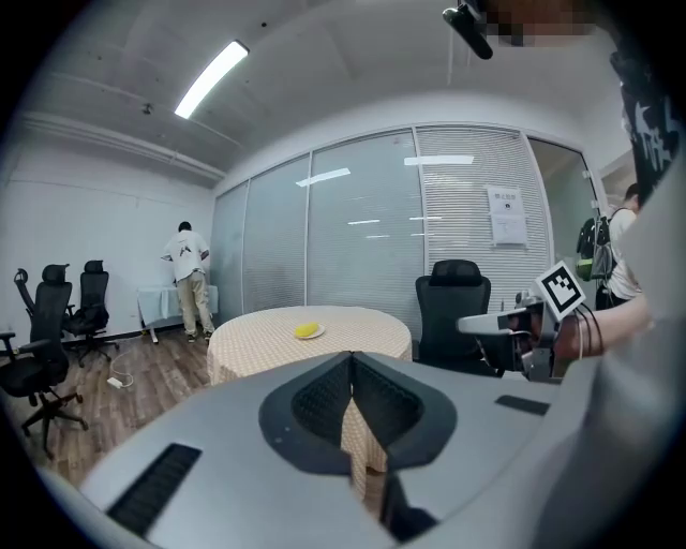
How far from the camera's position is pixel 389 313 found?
1276 millimetres

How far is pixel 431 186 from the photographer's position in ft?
3.700

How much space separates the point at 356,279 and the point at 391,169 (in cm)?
101.8

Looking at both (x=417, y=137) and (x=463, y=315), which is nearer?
(x=463, y=315)

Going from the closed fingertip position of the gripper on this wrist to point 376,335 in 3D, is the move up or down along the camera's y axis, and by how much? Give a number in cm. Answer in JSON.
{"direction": "down", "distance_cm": 22.2}

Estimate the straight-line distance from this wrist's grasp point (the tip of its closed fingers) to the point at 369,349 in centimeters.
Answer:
51.1

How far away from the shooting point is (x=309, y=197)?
1558 millimetres

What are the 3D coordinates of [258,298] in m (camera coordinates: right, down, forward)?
(-1.063, 0.306, 1.843)

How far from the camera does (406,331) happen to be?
718 millimetres

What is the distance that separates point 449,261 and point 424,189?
62.9 cm

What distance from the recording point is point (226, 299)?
215.1 cm

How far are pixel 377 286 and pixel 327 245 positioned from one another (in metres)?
0.600

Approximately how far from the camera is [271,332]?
697mm

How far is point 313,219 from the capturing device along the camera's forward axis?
1540 mm

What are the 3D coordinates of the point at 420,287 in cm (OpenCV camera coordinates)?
(52.3, 9.7, 105.8)

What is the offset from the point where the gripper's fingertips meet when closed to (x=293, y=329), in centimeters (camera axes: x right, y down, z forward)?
(-26.3, 22.1, 63.9)

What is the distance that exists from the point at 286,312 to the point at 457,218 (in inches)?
56.96

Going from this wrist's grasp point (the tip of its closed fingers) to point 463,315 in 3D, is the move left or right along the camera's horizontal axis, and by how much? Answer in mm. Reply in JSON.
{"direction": "right", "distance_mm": 776}

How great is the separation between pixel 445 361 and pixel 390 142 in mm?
1880

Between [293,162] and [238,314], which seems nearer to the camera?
[293,162]

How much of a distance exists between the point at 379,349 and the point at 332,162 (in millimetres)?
1703

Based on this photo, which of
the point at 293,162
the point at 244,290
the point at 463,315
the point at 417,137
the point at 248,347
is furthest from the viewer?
the point at 244,290

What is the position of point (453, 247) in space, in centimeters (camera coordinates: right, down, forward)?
(82.3, -20.3, 108.3)

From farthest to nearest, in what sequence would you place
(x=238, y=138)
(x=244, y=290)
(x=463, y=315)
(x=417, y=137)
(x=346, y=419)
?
(x=238, y=138) > (x=244, y=290) > (x=417, y=137) > (x=463, y=315) > (x=346, y=419)

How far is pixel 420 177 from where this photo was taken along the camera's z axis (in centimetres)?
115.4

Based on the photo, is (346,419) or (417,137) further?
(417,137)

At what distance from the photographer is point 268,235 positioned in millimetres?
1773
